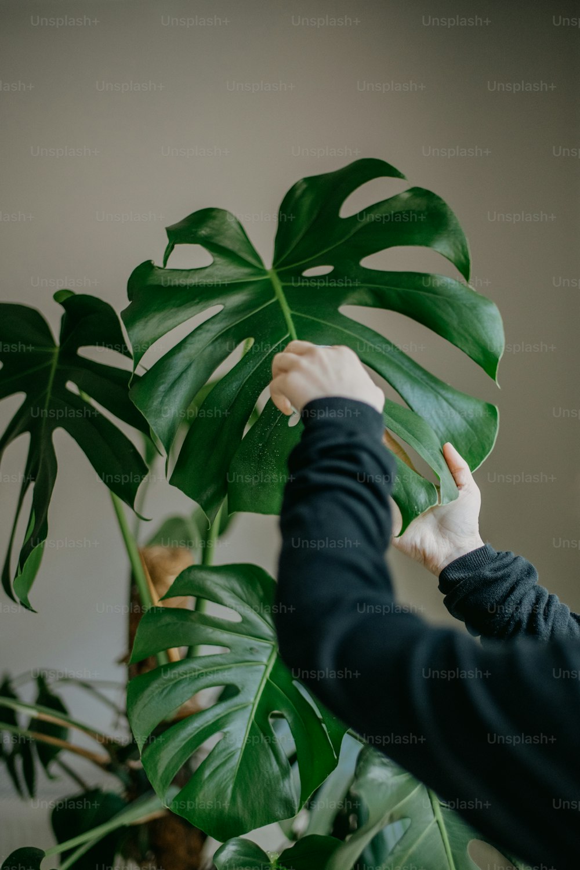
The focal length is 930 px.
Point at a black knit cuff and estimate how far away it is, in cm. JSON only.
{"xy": [343, 413], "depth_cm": 81.5}
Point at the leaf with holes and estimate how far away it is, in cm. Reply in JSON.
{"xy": [310, 320], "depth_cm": 108.6}
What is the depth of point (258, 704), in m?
1.197
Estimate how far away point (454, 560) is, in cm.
118.9
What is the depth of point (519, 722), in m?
0.721
